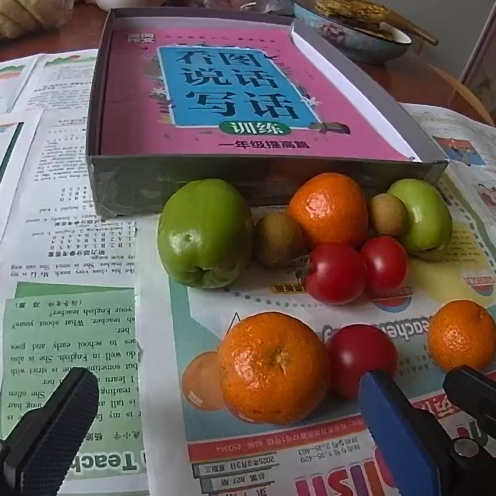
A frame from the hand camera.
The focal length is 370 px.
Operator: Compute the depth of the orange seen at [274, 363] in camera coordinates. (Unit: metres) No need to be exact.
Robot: 0.12 metres
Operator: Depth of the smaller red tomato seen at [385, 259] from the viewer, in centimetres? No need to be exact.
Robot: 17 centimetres
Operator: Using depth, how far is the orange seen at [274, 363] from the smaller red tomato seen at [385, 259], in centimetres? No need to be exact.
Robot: 9 centimetres
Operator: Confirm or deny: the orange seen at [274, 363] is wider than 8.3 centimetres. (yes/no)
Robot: No
